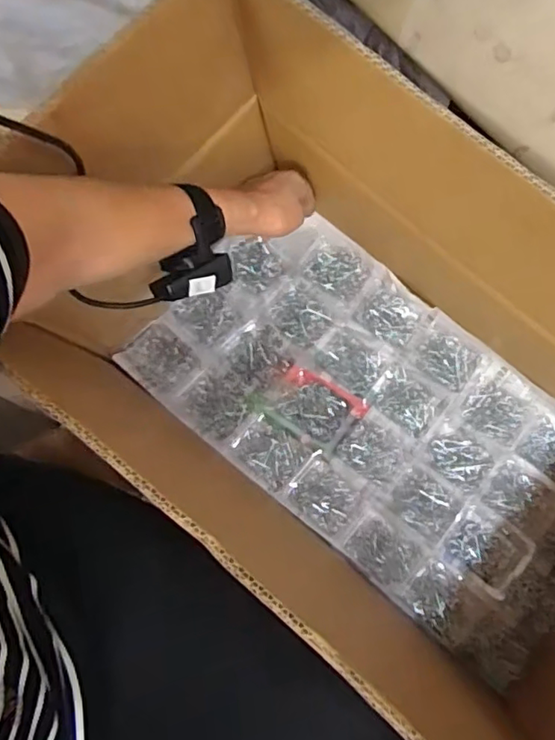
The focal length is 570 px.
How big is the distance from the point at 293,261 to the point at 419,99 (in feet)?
1.141

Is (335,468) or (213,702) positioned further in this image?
(335,468)

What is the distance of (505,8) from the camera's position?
12.09 inches

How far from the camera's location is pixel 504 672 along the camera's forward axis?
0.580m

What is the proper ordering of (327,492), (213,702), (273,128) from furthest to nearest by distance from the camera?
(327,492) > (273,128) > (213,702)

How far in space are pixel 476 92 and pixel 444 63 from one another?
0.097 ft

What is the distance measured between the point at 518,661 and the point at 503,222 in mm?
477

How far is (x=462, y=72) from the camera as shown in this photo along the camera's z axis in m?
0.361

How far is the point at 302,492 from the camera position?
2.112ft

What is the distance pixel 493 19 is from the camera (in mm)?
316

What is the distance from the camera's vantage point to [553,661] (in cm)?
53.5

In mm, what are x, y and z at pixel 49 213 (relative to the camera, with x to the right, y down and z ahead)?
(-128, -95, 377)

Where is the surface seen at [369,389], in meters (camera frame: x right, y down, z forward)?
(0.122, 0.023, 0.660)

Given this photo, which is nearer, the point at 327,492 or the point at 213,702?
the point at 213,702

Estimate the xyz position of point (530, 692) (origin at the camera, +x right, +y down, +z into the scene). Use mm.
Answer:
(263, 325, 530)

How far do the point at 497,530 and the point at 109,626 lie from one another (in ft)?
1.314

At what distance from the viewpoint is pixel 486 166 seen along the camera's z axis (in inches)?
14.15

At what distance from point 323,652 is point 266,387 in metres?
0.386

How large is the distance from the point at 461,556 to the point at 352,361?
25.5 centimetres

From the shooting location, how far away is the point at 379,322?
2.185 feet

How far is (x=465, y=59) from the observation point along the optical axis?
0.352 metres

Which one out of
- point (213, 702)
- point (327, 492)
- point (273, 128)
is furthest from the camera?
point (327, 492)
